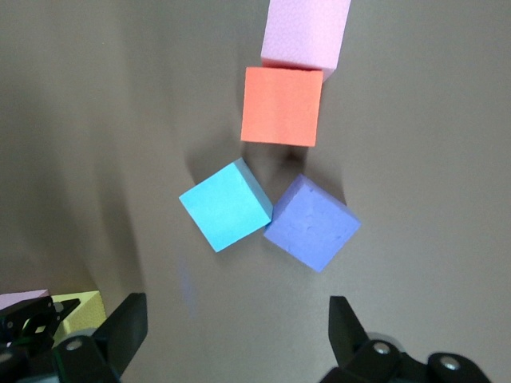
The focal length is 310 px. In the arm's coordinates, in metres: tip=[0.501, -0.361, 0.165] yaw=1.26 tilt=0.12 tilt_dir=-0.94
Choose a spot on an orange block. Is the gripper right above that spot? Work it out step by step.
Orange block: at (281, 104)
Where the gripper would land: (259, 223)
Error right in the picture ≈ 0.024 m
Error up in the picture ≈ 0.118 m
Picture right, in the arm's axes = (cos(yaw), sin(yaw)) = (cos(1.26), sin(1.26)) = (0.306, 0.952)
Picture up, in the arm's axes = (-sin(yaw), cos(yaw)) = (-0.952, 0.306)
Move = error right · picture right + error up · picture up = 0.024 · (0.306, 0.952) + 0.118 · (-0.952, 0.306) = (-0.105, 0.059) m
Target = tip + move = (0.501, -0.361) + (-0.105, 0.059) = (0.396, -0.302) m
Distance to move = √((-0.105)² + 0.059²) = 0.120 m
Lined up (within 0.02 m)? 0.120 ≥ 0.02, so no
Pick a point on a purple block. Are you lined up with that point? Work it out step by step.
Purple block: at (313, 223)
Where the gripper would land: (259, 223)
Error right in the picture ≈ 0.051 m
Error up in the picture ≈ 0.017 m
Picture right, in the arm's axes = (cos(yaw), sin(yaw)) = (cos(1.26), sin(1.26)) = (0.306, 0.952)
Picture up, in the arm's axes = (-sin(yaw), cos(yaw)) = (-0.952, 0.306)
Move = error right · picture right + error up · picture up = 0.051 · (0.306, 0.952) + 0.017 · (-0.952, 0.306) = (-0.001, 0.054) m
Target = tip + move = (0.501, -0.361) + (-0.001, 0.054) = (0.500, -0.307) m
Distance to move = √((-0.001)² + 0.054²) = 0.054 m
Lined up (within 0.02 m)? 0.054 ≥ 0.02, so no
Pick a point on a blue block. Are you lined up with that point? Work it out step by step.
Blue block: at (227, 205)
Where the gripper would land: (259, 223)
Error right in the picture ≈ -0.023 m
Error up in the picture ≈ 0.033 m
Picture right, in the arm's axes = (cos(yaw), sin(yaw)) = (cos(1.26), sin(1.26)) = (0.306, 0.952)
Picture up, in the arm's axes = (-sin(yaw), cos(yaw)) = (-0.952, 0.306)
Move = error right · picture right + error up · picture up = -0.023 · (0.306, 0.952) + 0.033 · (-0.952, 0.306) = (-0.038, -0.012) m
Target = tip + move = (0.501, -0.361) + (-0.038, -0.012) = (0.463, -0.373) m
Distance to move = √((-0.038)² + (-0.012)²) = 0.040 m
Lined up (within 0.02 m)? 0.040 ≥ 0.02, so no
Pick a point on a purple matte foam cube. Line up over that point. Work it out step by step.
Purple matte foam cube: at (304, 32)
Where the gripper would land: (259, 223)
Error right in the picture ≈ 0.043 m
Error up in the picture ≈ 0.170 m
Picture right, in the arm's axes = (cos(yaw), sin(yaw)) = (cos(1.26), sin(1.26)) = (0.306, 0.952)
Picture up, in the arm's axes = (-sin(yaw), cos(yaw)) = (-0.952, 0.306)
Move = error right · picture right + error up · picture up = 0.043 · (0.306, 0.952) + 0.170 · (-0.952, 0.306) = (-0.149, 0.093) m
Target = tip + move = (0.501, -0.361) + (-0.149, 0.093) = (0.352, -0.268) m
Distance to move = √((-0.149)² + 0.093²) = 0.176 m
Lined up to begin with (within 0.02 m)? 0.176 ≥ 0.02, so no
